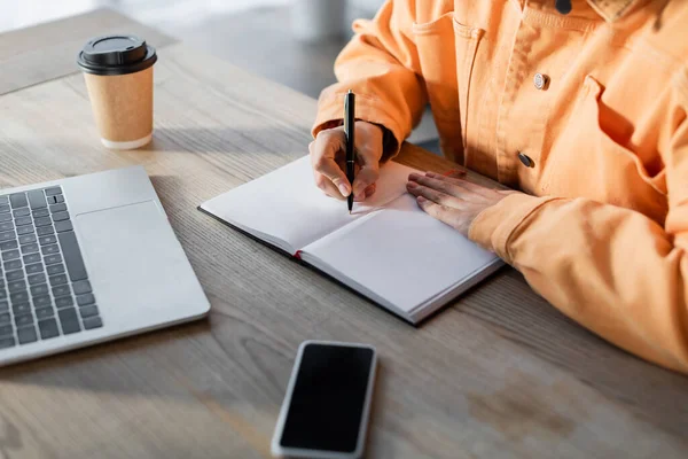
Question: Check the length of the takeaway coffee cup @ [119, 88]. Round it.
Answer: Around 0.12 m long.

